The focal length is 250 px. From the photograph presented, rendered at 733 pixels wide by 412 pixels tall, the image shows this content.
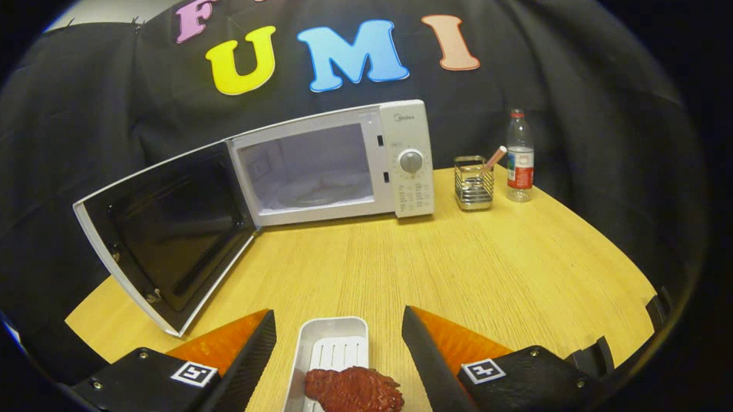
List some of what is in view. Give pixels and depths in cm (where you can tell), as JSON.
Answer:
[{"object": "microwave", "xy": [333, 163]}, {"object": "counter", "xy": [494, 266], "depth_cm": 31.0}, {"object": "white tray", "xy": [333, 359], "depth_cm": 21.3}]

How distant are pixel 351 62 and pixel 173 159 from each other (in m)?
0.685

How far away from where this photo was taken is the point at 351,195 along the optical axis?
53.8 centimetres

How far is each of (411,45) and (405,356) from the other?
0.935 meters

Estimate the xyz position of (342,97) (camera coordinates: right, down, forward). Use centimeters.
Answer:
(-7.1, -42.2, 77.2)

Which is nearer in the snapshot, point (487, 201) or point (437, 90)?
point (487, 201)

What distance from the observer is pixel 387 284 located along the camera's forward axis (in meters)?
0.321

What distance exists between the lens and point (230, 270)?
404 millimetres

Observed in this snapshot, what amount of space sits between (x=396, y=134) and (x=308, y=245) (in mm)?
272

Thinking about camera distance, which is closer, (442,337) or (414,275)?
(442,337)

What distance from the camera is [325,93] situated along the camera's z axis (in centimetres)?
76.8

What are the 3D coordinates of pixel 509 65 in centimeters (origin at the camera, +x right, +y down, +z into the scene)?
(52.9, -57.6, 65.1)

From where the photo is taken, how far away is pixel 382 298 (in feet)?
0.977

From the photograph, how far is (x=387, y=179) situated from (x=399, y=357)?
0.347m

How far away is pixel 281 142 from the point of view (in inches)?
18.78

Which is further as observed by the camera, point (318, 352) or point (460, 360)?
point (318, 352)

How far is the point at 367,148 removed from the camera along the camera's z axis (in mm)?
440

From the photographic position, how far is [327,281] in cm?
34.4
